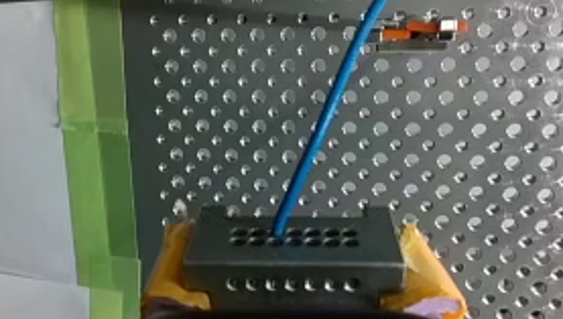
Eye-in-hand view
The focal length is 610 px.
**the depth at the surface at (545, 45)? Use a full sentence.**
The picture puts the surface at (545, 45) at a depth of 360 mm.

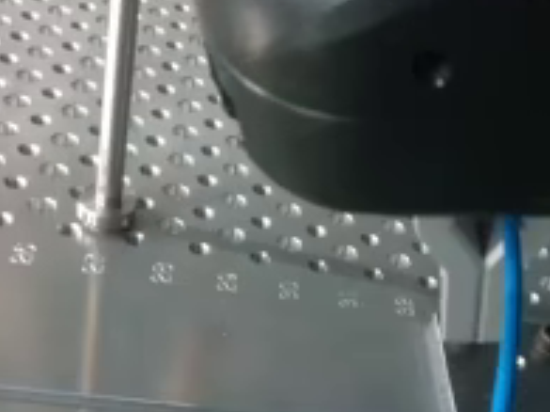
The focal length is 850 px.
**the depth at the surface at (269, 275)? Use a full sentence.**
The picture puts the surface at (269, 275) at a depth of 286 mm.

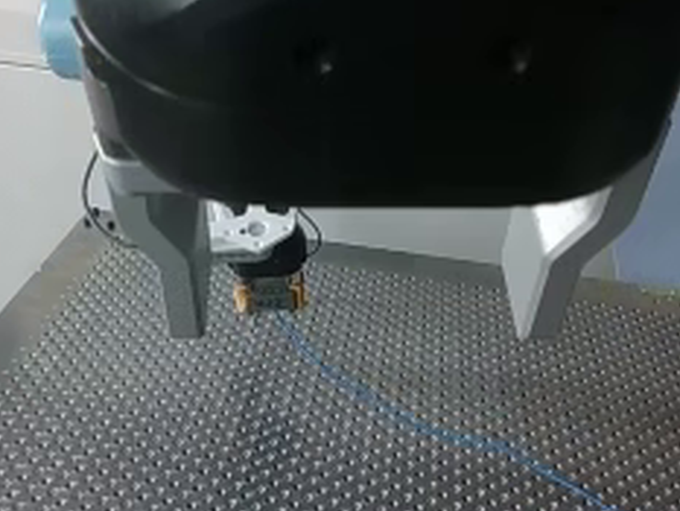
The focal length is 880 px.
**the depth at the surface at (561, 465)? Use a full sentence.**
The picture puts the surface at (561, 465) at a depth of 791 mm.

